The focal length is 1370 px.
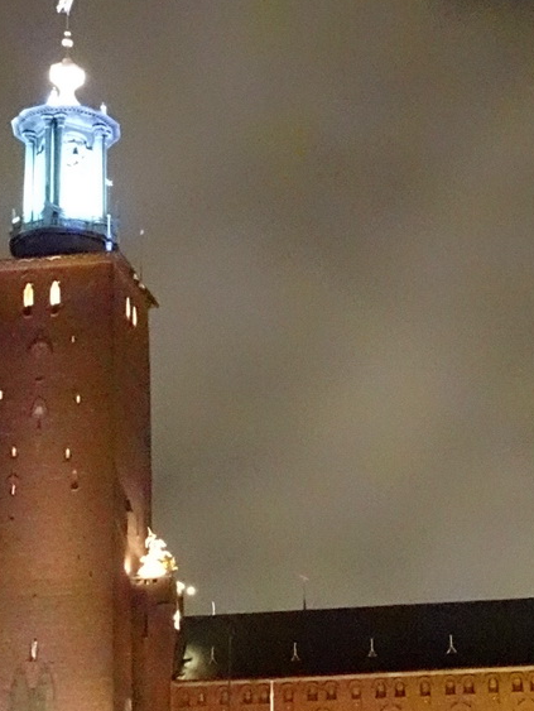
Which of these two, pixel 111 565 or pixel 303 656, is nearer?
pixel 111 565

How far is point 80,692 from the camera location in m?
55.0

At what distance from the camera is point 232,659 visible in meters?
67.3

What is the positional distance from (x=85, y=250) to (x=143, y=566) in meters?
14.7

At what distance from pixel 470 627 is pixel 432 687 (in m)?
5.91

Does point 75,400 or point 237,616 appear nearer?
point 75,400

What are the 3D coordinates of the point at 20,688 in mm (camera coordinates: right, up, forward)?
(-10027, -13557, 55316)

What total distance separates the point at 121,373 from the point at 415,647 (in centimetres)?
2098

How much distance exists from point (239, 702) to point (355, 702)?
5.55 m

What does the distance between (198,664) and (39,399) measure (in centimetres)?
1678

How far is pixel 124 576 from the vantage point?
191 ft

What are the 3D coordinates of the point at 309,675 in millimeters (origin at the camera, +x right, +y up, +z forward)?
(2061, -15487, 65442)

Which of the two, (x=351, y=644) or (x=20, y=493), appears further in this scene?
(x=351, y=644)

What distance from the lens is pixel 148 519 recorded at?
206 ft

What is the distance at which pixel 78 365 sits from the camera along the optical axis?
60.0 meters

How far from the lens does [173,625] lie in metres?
60.8

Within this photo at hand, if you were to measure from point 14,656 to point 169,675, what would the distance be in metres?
8.44

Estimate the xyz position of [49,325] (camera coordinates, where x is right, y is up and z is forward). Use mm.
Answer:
(-9549, 1298, 61014)

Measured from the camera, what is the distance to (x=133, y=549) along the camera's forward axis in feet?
196

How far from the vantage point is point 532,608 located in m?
69.4

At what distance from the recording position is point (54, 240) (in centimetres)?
6370
